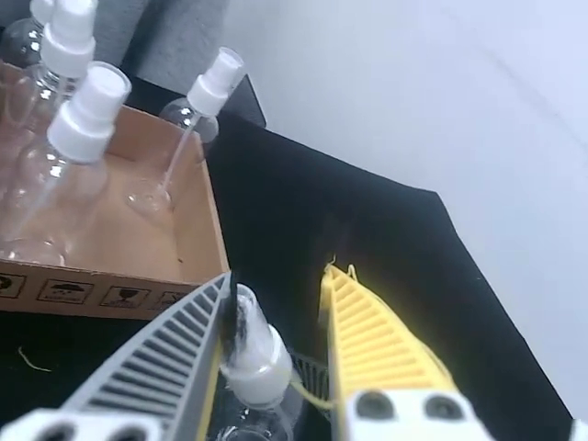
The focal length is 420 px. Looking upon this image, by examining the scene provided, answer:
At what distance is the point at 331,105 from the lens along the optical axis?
43.73 inches

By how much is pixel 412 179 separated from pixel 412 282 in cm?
42.6

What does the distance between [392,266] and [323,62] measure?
0.791m

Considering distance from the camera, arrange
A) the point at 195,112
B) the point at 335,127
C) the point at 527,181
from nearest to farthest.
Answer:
the point at 195,112
the point at 527,181
the point at 335,127

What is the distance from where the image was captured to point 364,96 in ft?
3.351

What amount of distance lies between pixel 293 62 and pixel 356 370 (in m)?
1.261

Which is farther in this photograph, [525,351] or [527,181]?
[527,181]

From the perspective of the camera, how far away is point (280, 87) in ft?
4.261

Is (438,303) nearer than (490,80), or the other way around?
(438,303)

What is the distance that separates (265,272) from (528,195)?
1.820 feet

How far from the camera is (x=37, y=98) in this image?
0.233 meters

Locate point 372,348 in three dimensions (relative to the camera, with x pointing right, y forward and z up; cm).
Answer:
(2.0, 9.4, -3.0)

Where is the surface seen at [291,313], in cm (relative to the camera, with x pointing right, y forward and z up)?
(0.7, 36.1, -8.6)

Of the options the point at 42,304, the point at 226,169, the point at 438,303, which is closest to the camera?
the point at 42,304

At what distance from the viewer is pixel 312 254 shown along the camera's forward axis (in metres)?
0.435

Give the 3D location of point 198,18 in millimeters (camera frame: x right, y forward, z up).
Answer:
(-95, 469, 218)

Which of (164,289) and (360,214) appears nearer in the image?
(164,289)

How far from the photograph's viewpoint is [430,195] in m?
0.763

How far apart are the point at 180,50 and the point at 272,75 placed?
0.905 meters

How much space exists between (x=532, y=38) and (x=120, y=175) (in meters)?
0.740

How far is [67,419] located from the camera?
0.070 metres

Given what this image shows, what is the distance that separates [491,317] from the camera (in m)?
0.588

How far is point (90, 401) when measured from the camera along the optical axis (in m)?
0.075
